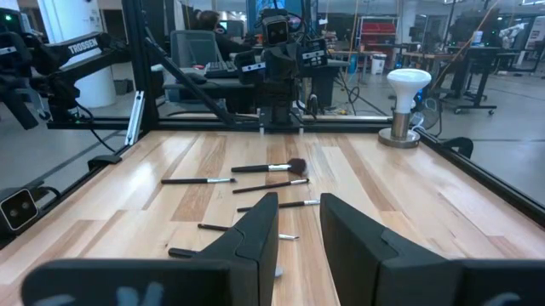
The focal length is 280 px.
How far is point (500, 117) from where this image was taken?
344.3 cm

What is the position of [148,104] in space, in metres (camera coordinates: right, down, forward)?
(-0.327, -0.133, 0.721)

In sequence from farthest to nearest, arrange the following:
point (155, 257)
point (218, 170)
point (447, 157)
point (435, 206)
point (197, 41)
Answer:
point (197, 41)
point (447, 157)
point (218, 170)
point (435, 206)
point (155, 257)

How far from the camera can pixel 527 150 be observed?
108.25 inches

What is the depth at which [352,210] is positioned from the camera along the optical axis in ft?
0.286

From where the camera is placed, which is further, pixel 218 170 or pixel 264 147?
pixel 264 147

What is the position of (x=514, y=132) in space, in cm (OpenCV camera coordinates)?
(268.4, -25.0, 303.8)

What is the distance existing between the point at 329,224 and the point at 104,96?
420.9cm

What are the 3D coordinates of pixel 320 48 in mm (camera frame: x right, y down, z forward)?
(98, -220, 569)

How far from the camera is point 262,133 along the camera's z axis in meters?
0.731

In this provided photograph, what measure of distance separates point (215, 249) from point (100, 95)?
4.212 m

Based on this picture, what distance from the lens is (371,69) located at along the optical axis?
12.872ft

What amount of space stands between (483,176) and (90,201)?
2.227 feet

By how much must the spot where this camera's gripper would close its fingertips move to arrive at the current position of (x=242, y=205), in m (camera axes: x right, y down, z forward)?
(-0.058, 0.060, 0.317)

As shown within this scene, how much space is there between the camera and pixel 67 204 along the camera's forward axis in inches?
16.41

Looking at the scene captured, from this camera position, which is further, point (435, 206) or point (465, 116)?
point (465, 116)

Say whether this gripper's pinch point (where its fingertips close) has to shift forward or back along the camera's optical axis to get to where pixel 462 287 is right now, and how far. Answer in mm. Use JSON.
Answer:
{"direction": "back", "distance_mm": 72}

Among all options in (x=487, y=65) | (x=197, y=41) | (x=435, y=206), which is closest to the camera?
(x=435, y=206)

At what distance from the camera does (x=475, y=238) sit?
1.194 feet

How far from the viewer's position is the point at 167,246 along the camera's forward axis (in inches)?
13.37

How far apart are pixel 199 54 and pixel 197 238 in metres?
2.108

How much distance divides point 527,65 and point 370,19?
2136 millimetres

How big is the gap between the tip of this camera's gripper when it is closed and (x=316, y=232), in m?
0.279

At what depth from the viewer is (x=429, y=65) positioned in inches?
144.61

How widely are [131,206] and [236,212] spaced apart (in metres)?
0.161

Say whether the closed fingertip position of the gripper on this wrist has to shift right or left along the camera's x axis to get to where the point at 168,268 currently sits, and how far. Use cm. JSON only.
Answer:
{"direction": "left", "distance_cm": 2.4}
